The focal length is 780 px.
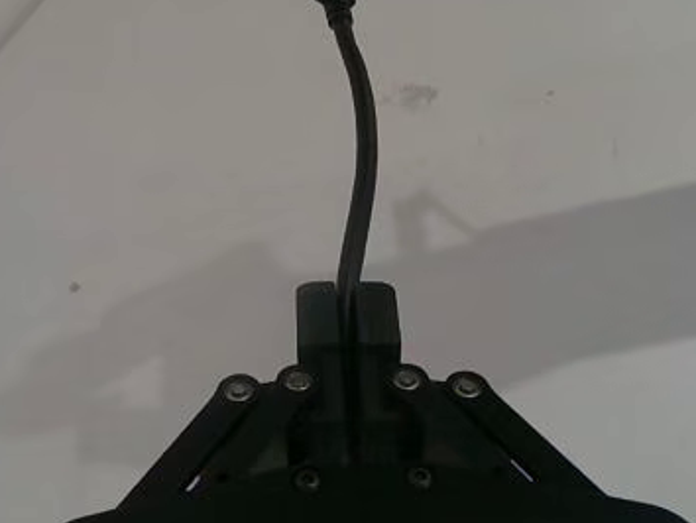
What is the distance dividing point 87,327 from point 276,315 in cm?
9.1

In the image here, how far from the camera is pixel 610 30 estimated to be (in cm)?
38.2

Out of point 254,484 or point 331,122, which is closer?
point 254,484

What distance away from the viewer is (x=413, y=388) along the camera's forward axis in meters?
0.150

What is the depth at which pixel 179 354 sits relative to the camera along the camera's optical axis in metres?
0.323

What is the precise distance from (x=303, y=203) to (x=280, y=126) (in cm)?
6.1

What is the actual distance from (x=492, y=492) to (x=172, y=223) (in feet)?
0.949

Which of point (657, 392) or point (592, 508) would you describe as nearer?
point (592, 508)

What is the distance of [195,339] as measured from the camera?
0.326 meters

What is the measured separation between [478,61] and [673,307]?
6.62 inches

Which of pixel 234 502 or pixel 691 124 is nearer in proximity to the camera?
pixel 234 502

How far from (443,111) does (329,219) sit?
0.080m

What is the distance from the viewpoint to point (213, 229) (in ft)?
1.201

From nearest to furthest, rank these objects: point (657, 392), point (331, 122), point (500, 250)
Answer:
point (657, 392), point (500, 250), point (331, 122)

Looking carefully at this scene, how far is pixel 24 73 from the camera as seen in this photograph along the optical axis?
1.650 ft

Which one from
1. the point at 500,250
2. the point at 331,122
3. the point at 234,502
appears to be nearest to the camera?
the point at 234,502

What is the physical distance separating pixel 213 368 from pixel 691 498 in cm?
17.8

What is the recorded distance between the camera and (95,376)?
0.326m

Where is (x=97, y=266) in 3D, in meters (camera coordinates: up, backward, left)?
(-0.002, -0.370, 0.121)

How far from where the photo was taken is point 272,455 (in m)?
0.137

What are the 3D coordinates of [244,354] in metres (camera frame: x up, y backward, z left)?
(-0.038, -0.314, 0.042)

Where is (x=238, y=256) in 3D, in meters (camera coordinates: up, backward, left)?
(0.002, -0.350, 0.050)

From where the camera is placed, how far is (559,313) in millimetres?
290
